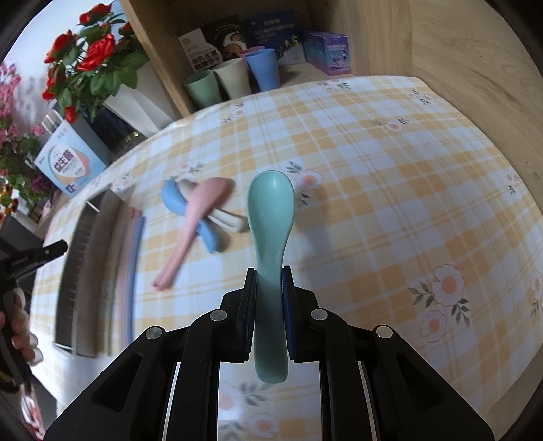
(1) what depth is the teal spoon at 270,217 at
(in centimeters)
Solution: 15.1 centimeters
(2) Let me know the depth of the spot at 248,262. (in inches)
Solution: 7.4 inches
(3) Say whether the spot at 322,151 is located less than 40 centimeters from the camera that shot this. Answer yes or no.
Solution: yes
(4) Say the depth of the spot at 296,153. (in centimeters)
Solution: 24.8 centimeters
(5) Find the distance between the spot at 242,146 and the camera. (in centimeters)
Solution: 28.7 centimeters
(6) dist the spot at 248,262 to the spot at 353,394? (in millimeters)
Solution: 155 millimeters
